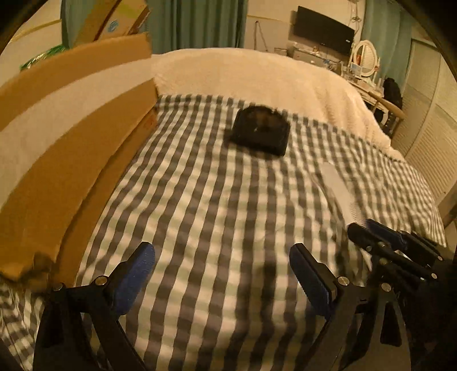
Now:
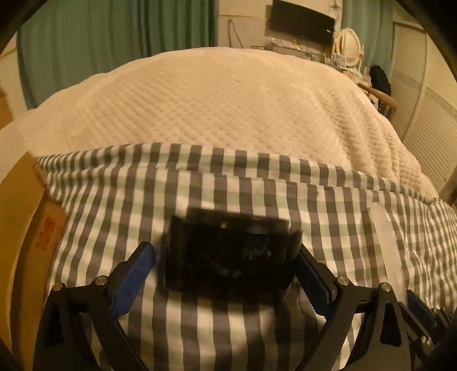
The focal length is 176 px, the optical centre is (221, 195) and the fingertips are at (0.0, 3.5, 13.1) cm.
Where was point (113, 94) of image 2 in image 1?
[181, 68]
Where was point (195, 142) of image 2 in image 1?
[241, 99]
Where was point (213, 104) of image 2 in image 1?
[249, 84]
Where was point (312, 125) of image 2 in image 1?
[306, 102]
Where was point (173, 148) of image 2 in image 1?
[229, 99]
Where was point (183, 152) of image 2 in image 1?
[235, 102]
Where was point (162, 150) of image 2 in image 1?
[223, 99]
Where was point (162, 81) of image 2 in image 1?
[216, 66]
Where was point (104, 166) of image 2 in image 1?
[186, 102]
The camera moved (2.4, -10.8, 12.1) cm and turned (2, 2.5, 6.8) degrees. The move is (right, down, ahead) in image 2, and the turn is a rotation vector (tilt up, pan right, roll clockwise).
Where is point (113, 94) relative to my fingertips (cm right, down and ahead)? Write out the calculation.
In image 1: (181, 68)
Lens distortion: too large to triangulate
Depth by eye ≈ 18.7 cm
Right of the camera ≈ -15.6 cm
Down from the camera ≈ -14.7 cm
Offset = (right, down, depth) - fingertips = (-15.6, -14.7, 18.7) - (0.0, 3.5, 13.1) = (-15.6, -18.2, 5.6) cm
Between the fingers? no
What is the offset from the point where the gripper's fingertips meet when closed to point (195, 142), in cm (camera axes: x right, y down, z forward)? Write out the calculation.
In image 1: (241, 99)
Lens distortion: too large to triangulate
Depth by eye ≈ 14.6 cm
Right of the camera ≈ -2.2 cm
Down from the camera ≈ -4.6 cm
Offset = (right, down, depth) - fingertips = (-2.2, -4.6, 14.6) - (0.0, 3.5, 13.1) = (-2.2, -8.1, 1.5) cm
Between the fingers? no
